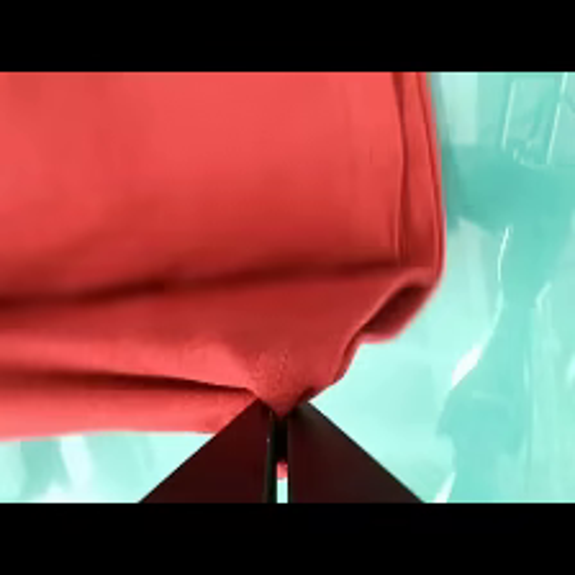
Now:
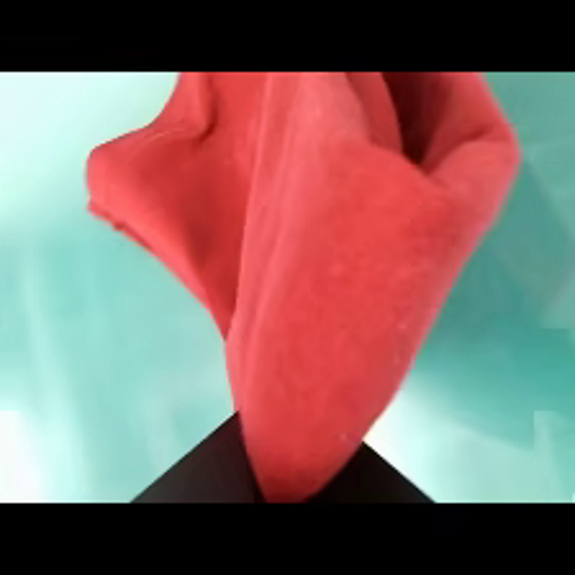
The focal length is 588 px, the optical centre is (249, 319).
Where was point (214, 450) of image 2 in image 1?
on the gripper
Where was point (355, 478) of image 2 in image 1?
on the gripper
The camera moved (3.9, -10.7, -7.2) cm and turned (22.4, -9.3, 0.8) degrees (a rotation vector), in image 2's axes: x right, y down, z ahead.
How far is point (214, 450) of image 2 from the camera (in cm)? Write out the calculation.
Match in image 1: it moves with the camera, so can't triangulate
Depth ≈ 12.7 cm
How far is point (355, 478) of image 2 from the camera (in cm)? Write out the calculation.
Match in image 1: it moves with the camera, so can't triangulate
Depth ≈ 11.1 cm
